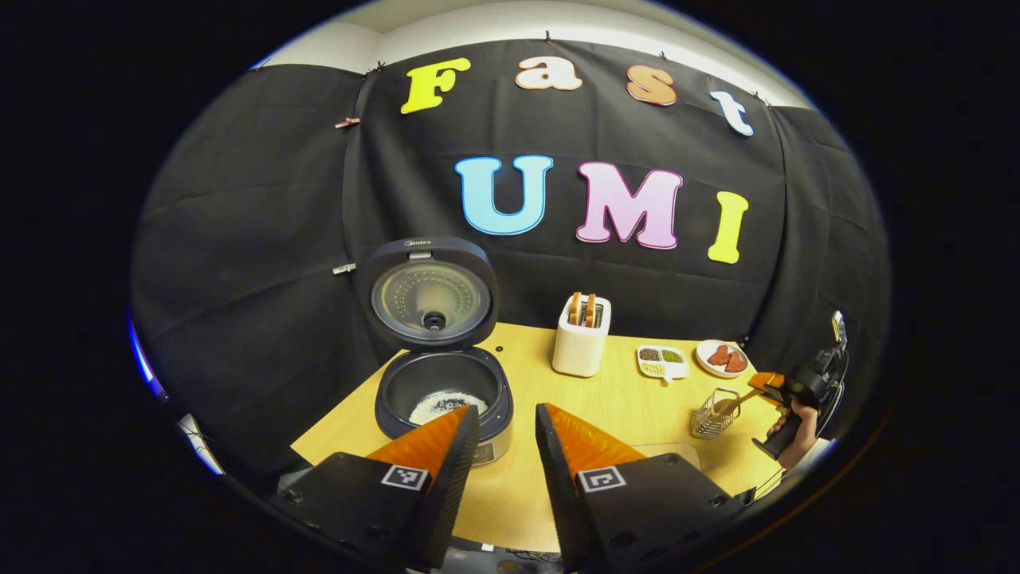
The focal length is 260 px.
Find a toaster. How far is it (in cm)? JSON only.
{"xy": [582, 344], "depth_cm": 59.2}
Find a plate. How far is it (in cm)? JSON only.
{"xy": [721, 359], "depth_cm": 59.1}
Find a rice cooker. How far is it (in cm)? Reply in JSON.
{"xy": [443, 399], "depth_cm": 45.9}
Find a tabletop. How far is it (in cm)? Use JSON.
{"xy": [621, 399], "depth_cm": 53.6}
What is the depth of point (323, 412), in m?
0.71
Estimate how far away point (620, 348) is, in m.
0.76
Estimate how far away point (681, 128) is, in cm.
55.6
